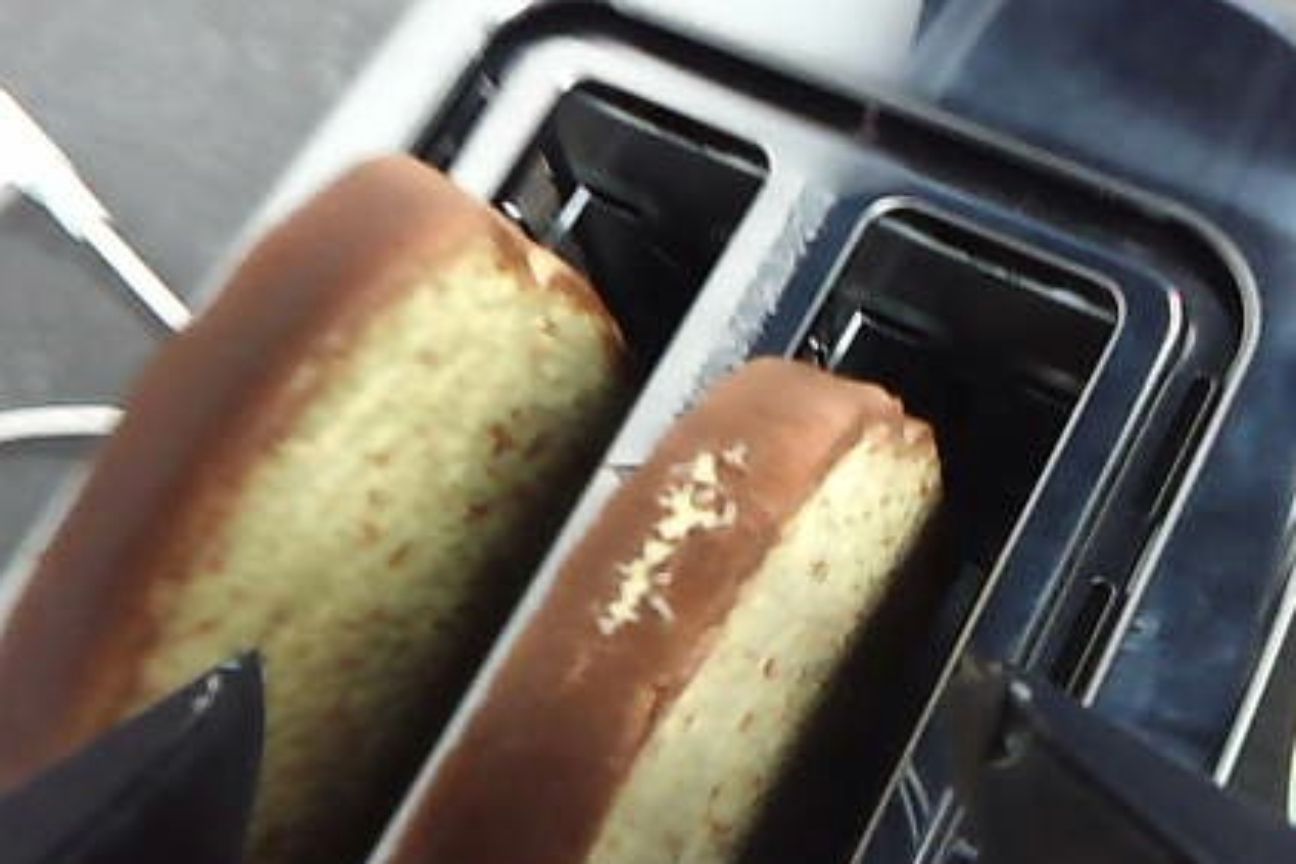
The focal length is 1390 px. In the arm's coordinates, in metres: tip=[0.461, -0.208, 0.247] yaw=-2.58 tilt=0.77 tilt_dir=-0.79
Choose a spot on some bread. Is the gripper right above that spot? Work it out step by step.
Bread: at (568, 844)
Going straight down, the gripper lands at: (612, 700)
Offset right in the picture ≈ -0.004 m
Offset up in the picture ≈ -0.013 m
Picture right, in the arm's axes = (cos(yaw), sin(yaw)) = (cos(-2.58), sin(-2.58)) = (-0.846, -0.533)
Picture up, in the arm's axes = (-sin(yaw), cos(yaw)) = (0.533, -0.846)
Move = offset right × picture right + offset up × picture up = -0.004 × (-0.846, -0.533) + (-0.013) × (0.533, -0.846) = (-0.004, 0.013) m
Target = tip + move = (0.461, -0.208) + (-0.004, 0.013) = (0.457, -0.195) m
Length of the move = √((-0.004)² + 0.013²) = 0.014 m
Lined up (within 0.02 m)? 0.014 < 0.02, so yes
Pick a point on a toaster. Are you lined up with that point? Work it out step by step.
Toaster: at (853, 114)
Going straight down, the gripper lands at: (612, 700)
Offset right in the picture ≈ 0.027 m
Offset up in the picture ≈ 0.095 m
Picture right, in the arm's axes = (cos(yaw), sin(yaw)) = (cos(-2.58), sin(-2.58)) = (-0.846, -0.533)
Picture up, in the arm's axes = (-sin(yaw), cos(yaw)) = (0.533, -0.846)
Move = offset right × picture right + offset up × picture up = 0.027 × (-0.846, -0.533) + 0.095 × (0.533, -0.846) = (0.028, -0.095) m
Target = tip + move = (0.461, -0.208) + (0.028, -0.095) = (0.489, -0.303) m
Length of the move = √(0.028² + (-0.095)²) = 0.099 m
Lined up (within 0.02 m)? 0.099 ≥ 0.02, so no
